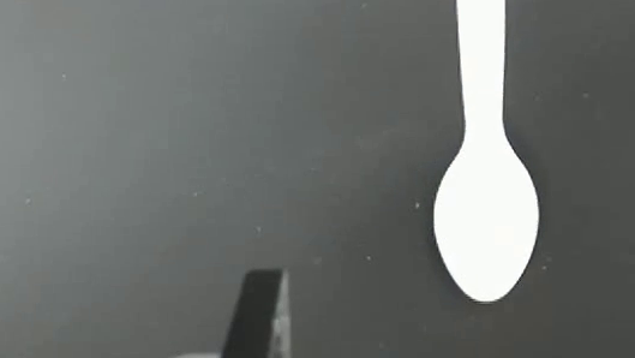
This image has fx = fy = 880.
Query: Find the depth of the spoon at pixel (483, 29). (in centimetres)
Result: 25.7
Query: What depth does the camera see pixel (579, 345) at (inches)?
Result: 11.3
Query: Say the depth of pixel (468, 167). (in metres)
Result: 0.270
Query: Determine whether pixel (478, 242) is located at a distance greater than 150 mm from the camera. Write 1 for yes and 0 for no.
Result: 1
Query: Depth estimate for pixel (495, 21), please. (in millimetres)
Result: 256
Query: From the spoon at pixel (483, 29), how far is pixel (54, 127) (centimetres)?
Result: 13.4
